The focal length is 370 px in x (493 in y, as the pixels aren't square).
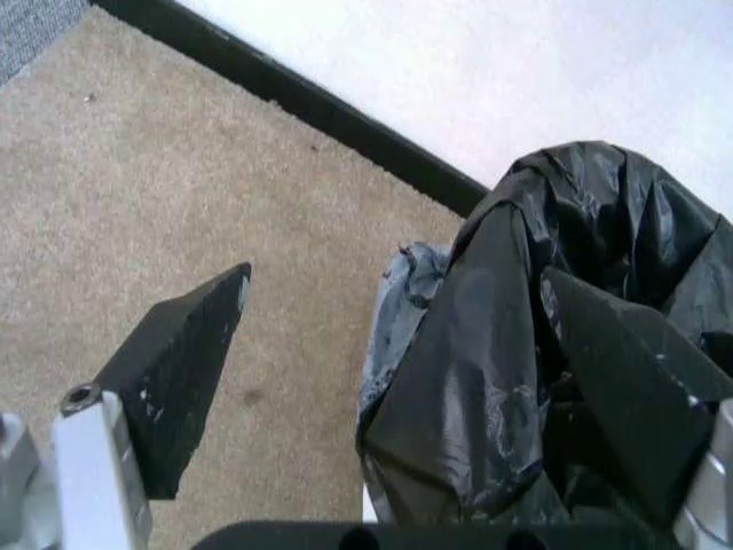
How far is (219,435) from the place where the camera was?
0.35 meters

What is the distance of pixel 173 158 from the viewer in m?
0.45

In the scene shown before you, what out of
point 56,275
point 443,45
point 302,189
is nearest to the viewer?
point 56,275

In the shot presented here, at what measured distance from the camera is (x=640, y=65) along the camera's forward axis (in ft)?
1.24

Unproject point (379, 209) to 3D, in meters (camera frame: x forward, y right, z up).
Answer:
(0.525, 0.024, 0.073)

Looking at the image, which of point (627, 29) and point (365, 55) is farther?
point (365, 55)

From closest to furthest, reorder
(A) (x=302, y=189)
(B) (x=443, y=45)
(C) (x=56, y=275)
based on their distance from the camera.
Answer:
(C) (x=56, y=275) < (B) (x=443, y=45) < (A) (x=302, y=189)

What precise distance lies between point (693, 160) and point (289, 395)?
49.0 cm

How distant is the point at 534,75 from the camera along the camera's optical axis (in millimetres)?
423

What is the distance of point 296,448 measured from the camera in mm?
371

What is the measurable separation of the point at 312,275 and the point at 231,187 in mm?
132

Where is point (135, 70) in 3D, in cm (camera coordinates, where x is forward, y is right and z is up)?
(49.0, -30.2, 20.7)

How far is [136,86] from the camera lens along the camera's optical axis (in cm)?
48.1

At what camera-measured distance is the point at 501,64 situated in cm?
42.7

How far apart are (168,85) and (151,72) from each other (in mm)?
26

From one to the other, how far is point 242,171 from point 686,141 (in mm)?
518

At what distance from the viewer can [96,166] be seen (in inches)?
16.54

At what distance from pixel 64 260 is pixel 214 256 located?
0.14m

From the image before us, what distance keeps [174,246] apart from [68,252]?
0.10m

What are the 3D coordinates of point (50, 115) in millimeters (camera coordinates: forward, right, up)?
(428, -362, 142)

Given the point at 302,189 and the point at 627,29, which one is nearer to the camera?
the point at 627,29

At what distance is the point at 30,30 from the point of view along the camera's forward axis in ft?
1.53

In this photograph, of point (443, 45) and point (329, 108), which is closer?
point (443, 45)
